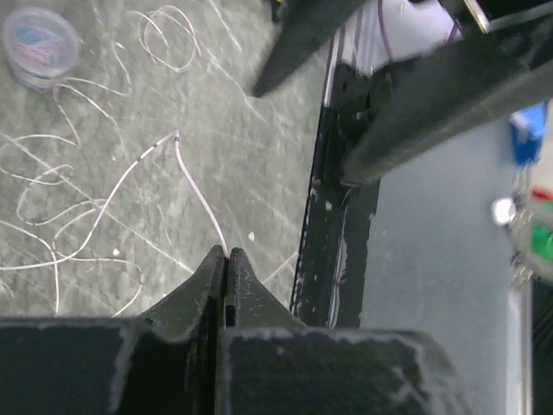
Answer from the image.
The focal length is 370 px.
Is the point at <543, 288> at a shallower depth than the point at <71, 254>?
No

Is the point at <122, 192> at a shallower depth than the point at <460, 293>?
Yes

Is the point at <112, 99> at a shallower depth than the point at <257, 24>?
Yes

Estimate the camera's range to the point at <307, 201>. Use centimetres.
51.6

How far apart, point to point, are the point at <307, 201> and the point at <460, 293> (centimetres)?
35.2

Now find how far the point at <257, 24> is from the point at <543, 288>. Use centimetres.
82.2

